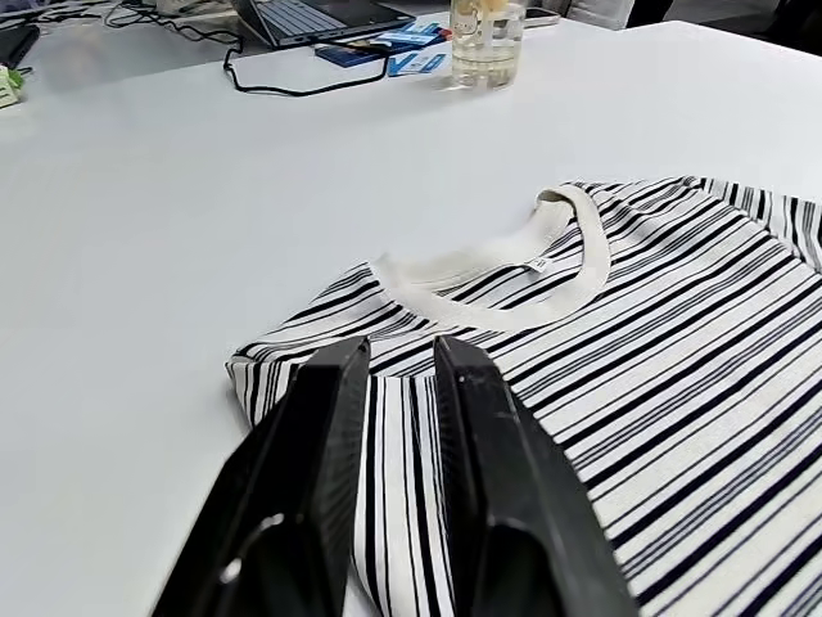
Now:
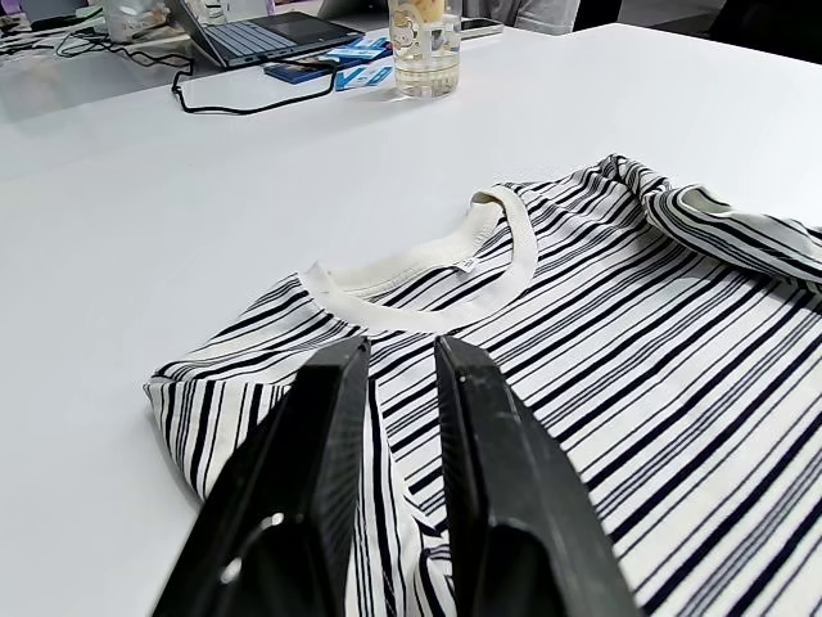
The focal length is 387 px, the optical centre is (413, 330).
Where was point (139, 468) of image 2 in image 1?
[220, 447]
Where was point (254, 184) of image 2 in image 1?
[314, 169]
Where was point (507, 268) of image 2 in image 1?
[579, 270]
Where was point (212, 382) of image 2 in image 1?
[295, 365]
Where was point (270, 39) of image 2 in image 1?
[319, 19]
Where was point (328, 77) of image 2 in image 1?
[380, 62]
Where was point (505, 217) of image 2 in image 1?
[575, 218]
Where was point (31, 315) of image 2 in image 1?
[101, 287]
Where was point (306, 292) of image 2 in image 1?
[377, 282]
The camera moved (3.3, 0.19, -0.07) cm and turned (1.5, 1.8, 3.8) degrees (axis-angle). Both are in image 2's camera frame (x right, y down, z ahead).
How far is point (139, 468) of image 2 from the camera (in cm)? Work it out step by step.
Match in image 1: (220, 447)
Lens distortion: small
Corrected for the turn = (220, 447) rotated by (-1.5, -1.8, -3.8) degrees = (212, 473)
Parallax in x = 212 - 139 = 73 px
Pixels from centre = 212 - 413 = -201 px
Depth = (focal length · move right - pixels from centre · move ahead) / parallax = (387 · 3.3 - (-201) · (-0.07)) / 73 = (1277.1 - 14.07) / 73 = 1263.03 / 73 = 17.3 cm
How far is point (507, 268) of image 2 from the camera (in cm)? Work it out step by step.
Match in image 1: (579, 270)
Lens distortion: small
Corrected for the turn = (579, 270) rotated by (-1.5, -1.8, -3.8) degrees = (560, 271)
Parallax in x = 560 - 507 = 53 px
Pixels from centre = 560 - 413 = 147 px
Depth = (focal length · move right - pixels from centre · move ahead) / parallax = (387 · 3.3 - 147 · (-0.07)) / 53 = (1277.1 - (-10.29)) / 53 = 1287.39 / 53 = 24.3 cm
